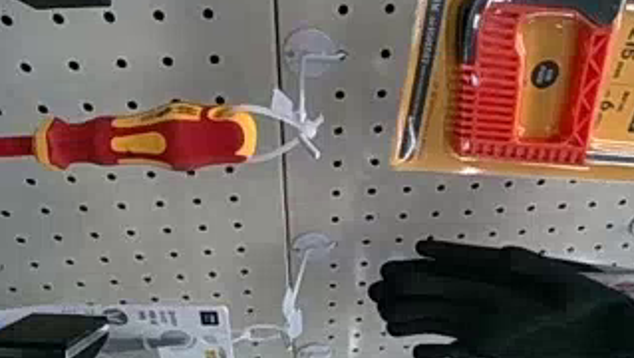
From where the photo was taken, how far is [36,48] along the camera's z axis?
0.26 metres

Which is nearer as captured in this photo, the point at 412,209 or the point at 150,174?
the point at 150,174

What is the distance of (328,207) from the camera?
362mm

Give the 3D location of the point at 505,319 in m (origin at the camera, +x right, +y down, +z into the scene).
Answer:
(0.137, 0.101, 0.314)

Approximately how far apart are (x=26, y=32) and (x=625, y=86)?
340 mm

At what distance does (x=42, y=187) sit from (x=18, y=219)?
0.04m

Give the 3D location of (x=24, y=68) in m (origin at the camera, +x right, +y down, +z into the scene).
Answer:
(-0.185, -0.070, 0.267)

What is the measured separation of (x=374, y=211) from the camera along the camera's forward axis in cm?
37.0

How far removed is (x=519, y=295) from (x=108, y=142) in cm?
28.2

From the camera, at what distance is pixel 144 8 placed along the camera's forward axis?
0.825ft

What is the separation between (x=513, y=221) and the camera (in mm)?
392

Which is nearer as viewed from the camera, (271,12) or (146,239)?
(271,12)

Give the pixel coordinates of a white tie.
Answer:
(313,128)

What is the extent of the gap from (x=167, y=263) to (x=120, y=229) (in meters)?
0.05

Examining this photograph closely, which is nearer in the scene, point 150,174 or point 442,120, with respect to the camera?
point 442,120

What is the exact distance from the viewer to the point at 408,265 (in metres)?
0.33

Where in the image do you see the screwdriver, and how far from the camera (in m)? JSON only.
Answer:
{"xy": [181, 138], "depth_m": 0.195}

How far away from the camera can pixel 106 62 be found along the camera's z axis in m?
0.27

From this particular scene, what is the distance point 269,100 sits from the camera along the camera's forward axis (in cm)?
29.5
